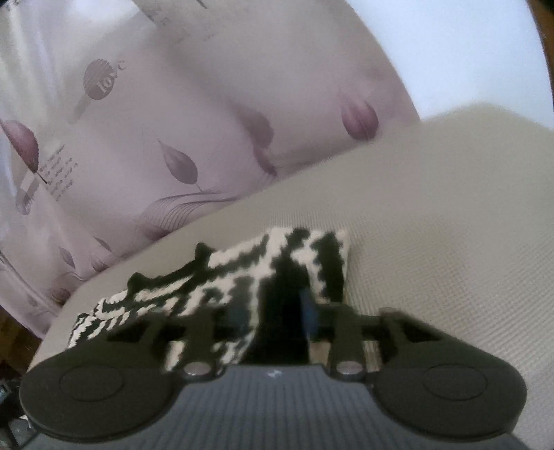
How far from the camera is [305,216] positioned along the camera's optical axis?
284 mm

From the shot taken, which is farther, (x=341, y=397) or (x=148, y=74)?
(x=148, y=74)

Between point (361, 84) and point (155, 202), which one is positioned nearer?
point (361, 84)

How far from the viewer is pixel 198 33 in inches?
9.72

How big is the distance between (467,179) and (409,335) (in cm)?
20.3

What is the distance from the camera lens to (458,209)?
177 millimetres

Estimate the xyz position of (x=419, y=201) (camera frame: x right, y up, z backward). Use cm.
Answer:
(12.8, 2.8, -20.9)

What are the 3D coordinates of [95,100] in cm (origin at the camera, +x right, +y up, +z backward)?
(-32.1, 23.0, -32.4)

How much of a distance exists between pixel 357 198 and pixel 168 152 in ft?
1.05

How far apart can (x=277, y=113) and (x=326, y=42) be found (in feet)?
0.41

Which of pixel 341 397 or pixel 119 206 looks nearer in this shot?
pixel 341 397

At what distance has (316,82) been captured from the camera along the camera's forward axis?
311 millimetres

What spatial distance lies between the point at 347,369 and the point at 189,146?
417mm

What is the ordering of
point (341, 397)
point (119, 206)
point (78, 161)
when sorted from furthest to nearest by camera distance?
point (119, 206) → point (78, 161) → point (341, 397)

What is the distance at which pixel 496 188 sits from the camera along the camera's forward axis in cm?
16.7

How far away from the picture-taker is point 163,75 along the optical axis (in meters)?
0.32

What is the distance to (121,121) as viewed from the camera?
1.167 feet

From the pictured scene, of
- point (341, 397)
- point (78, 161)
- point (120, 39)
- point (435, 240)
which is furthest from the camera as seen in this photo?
point (78, 161)

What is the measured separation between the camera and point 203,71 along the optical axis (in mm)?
289

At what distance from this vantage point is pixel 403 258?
17.4 centimetres

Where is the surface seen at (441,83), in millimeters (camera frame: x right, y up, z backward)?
(263, 239, -304)

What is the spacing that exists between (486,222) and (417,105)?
272mm

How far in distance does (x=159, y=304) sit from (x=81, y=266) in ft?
1.76
